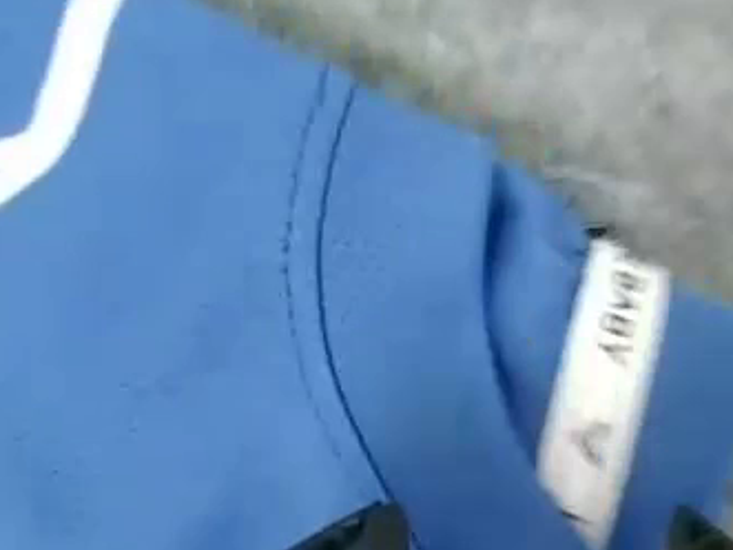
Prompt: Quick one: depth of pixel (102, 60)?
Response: Around 5.3 inches

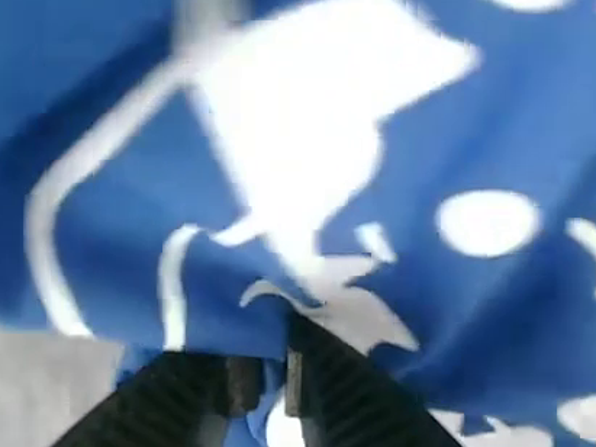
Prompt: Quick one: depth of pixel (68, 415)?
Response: Around 5.6 inches

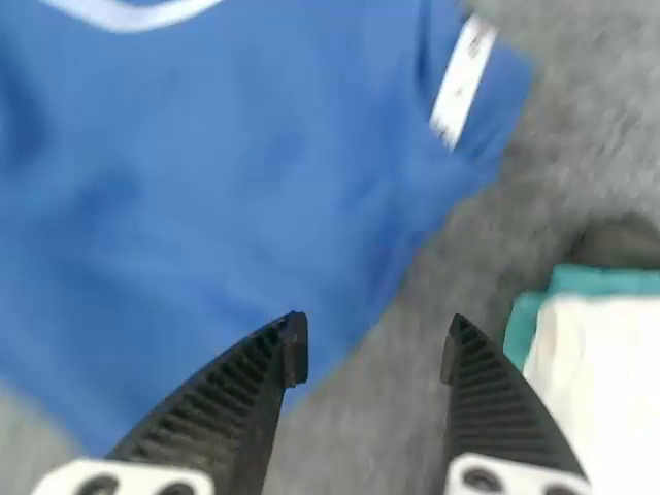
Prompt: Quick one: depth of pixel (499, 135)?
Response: Around 7.1 inches

